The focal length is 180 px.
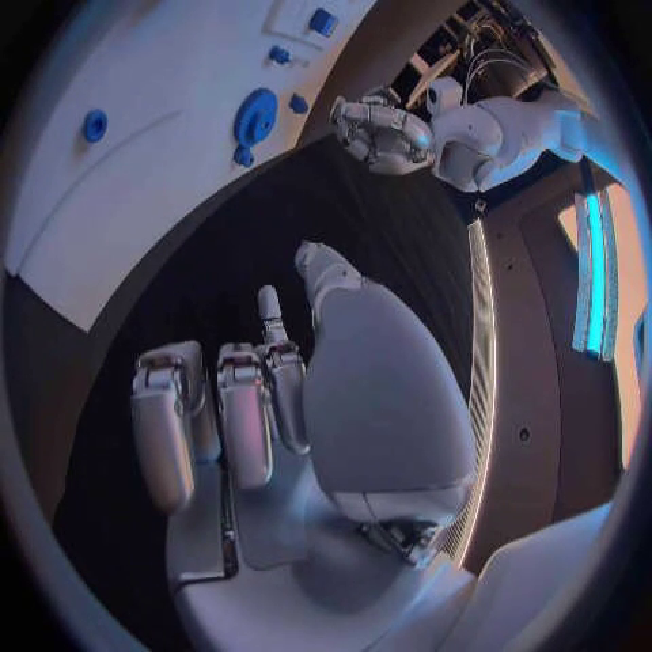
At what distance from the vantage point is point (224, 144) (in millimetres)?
146

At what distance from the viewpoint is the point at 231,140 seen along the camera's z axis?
0.491 feet

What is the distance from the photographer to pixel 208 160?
142 millimetres

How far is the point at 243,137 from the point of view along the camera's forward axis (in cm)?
15.2

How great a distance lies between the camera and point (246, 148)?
0.169 metres
